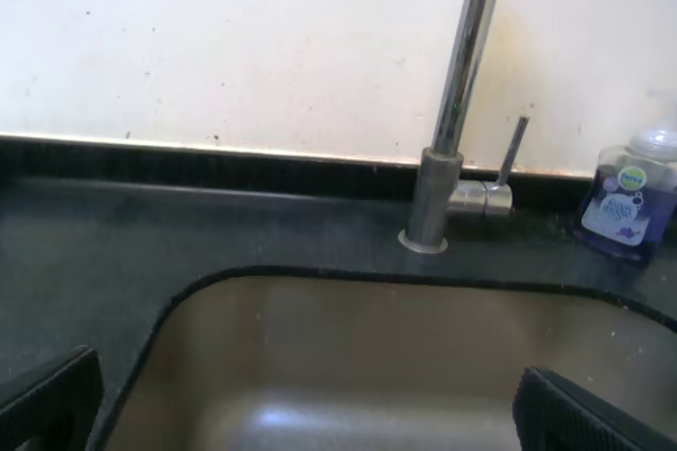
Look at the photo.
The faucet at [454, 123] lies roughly 32.3 cm from the fingertips.
